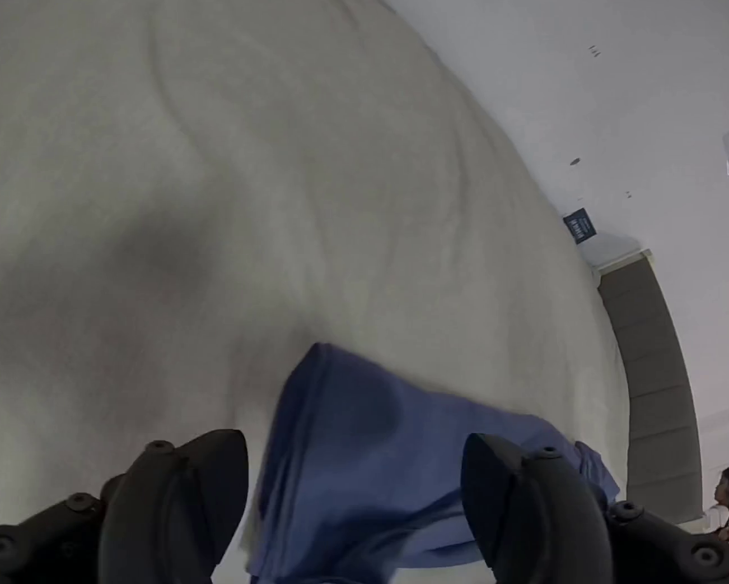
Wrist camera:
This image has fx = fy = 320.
closest to lens, the spot at column 133, row 239 or the spot at column 278, row 171 = The spot at column 133, row 239.
camera-nearest of the spot at column 204, row 245 and the spot at column 595, row 96 = The spot at column 204, row 245.
the spot at column 618, row 238 distance from viewpoint = 116.8 cm.
